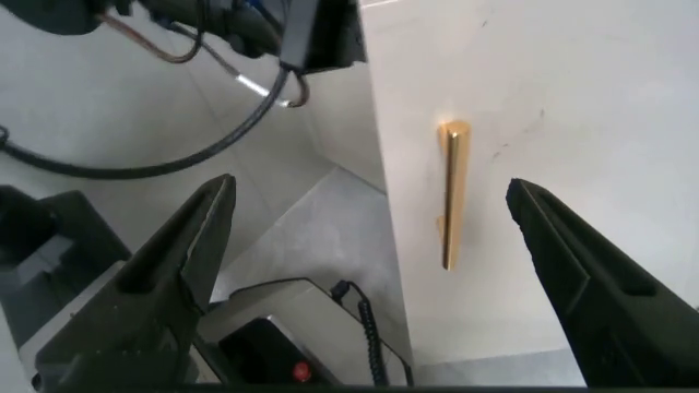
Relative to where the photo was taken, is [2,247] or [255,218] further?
[255,218]

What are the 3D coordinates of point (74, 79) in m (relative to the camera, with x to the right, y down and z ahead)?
(-0.452, -0.193, 0.578)

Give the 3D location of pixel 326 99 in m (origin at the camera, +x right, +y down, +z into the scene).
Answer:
(-0.052, -0.215, 0.793)

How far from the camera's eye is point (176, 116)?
0.72 metres

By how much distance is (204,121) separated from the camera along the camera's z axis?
0.77 meters

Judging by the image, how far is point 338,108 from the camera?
2.556ft

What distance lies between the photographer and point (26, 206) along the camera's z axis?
1.384 ft

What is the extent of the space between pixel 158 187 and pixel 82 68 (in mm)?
270

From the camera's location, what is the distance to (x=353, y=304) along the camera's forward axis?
69.4 cm

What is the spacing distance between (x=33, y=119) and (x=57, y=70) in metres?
0.09

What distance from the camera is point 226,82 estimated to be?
76.1cm

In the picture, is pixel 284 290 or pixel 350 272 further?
pixel 350 272

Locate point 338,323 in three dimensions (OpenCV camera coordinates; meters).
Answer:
(-0.020, 0.221, 0.616)

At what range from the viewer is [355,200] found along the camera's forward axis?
3.413 ft

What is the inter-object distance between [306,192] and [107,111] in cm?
57.7

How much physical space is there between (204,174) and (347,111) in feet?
1.20

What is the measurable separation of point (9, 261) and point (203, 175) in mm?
436

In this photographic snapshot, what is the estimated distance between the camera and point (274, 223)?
42.61 inches

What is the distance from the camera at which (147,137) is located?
0.70 m

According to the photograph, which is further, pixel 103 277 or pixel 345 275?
pixel 345 275

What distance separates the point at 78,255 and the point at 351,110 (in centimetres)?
52.5

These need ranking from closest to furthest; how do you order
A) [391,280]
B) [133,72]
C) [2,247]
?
[2,247], [133,72], [391,280]

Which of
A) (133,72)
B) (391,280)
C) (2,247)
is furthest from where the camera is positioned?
(391,280)
